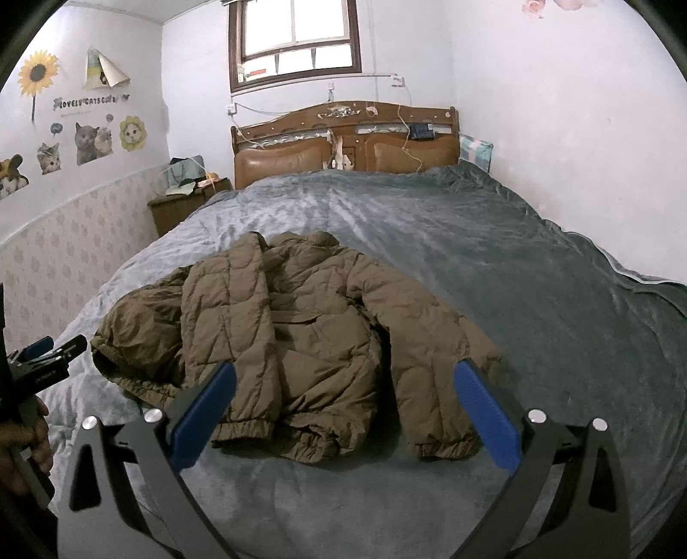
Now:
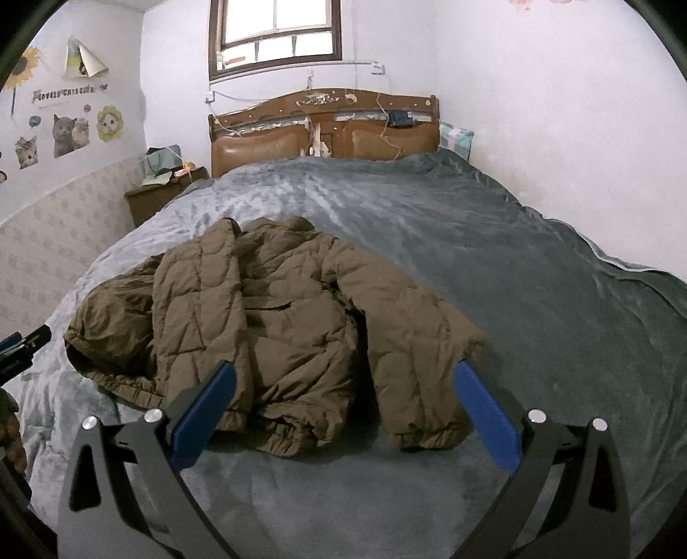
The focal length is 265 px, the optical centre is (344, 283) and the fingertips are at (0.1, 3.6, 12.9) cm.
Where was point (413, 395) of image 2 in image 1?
[433, 408]
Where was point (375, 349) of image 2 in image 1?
[398, 365]
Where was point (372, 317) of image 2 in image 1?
[395, 334]
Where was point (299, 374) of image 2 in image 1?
[325, 386]
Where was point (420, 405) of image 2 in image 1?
[439, 417]
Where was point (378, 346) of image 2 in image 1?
[401, 361]
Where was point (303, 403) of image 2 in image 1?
[328, 414]
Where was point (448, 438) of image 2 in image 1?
[464, 449]
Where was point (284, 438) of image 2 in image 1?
[309, 446]
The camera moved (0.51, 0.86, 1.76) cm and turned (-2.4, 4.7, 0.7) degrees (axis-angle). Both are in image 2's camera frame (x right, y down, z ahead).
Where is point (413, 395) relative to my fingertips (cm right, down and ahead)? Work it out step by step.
Same point in image 1: (433, 408)
Lens distortion: too large to triangulate
Depth ~ 23.6 cm
Right of the camera ~ 6.8 cm
Down from the camera ~ 11.0 cm
Offset = (right, down, depth) - fingertips = (6.8, 11.0, 23.6) - (0.1, 3.6, 12.9) = (6.7, 7.4, 10.7) cm
Between the fingers? no
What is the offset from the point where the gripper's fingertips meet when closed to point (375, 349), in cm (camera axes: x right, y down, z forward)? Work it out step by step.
Same point in image 1: (398, 365)
Lens distortion: small
Without the rotation = (398, 365) rotated by (2.4, -4.7, -0.7) degrees = (376, 351)
Parallax in y = 351 - 349 = 2 px, too small to triangulate
Depth ~ 26.3 cm
Right of the camera ~ 3.2 cm
Down from the camera ~ 6.8 cm
Offset = (right, down, depth) - fingertips = (3.2, 6.8, 26.3) - (0.1, 3.6, 12.9) = (3.1, 3.2, 13.4) cm
Between the fingers? no
